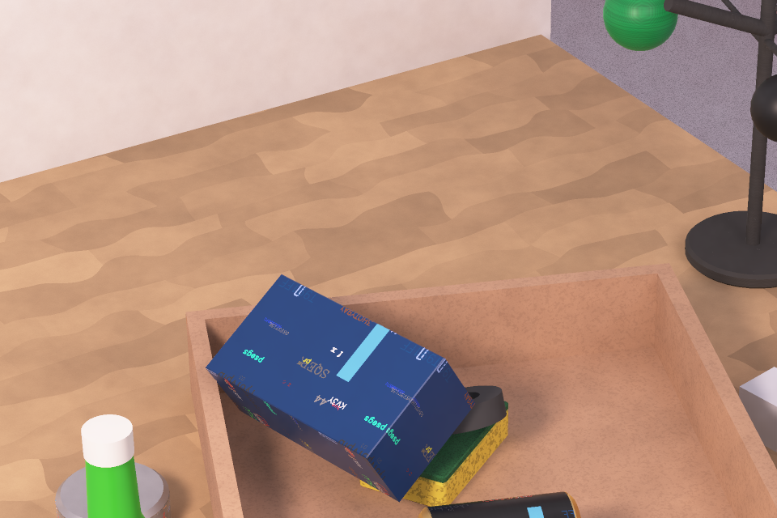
Is the surface at 537,101 or is the box at 341,386 the farther one from the camera?
Answer:
the surface at 537,101
Let me know the depth of the surface at 532,377. (Unit: cm)
Answer:
203 cm
which one is more distant the surface at 248,511 or the surface at 753,10
Answer:
the surface at 753,10
Depth of the surface at 502,151 from the viewer? (Unit: cm)
Answer:
238 cm
Let me know the depth of the surface at 765,28. (Unit: cm)
Answer:
208 cm
Tell me the distance from the camera to the surface at 736,214. (Unit: cm)
Answer:
224 cm
Give me the direct distance from the surface at 765,28 to the box at 341,386. (Unit: cm)
Answer:
52 cm
Between the surface at 736,214 and the surface at 532,377, what's the distance? (Unit: cm)
Answer:
31 cm
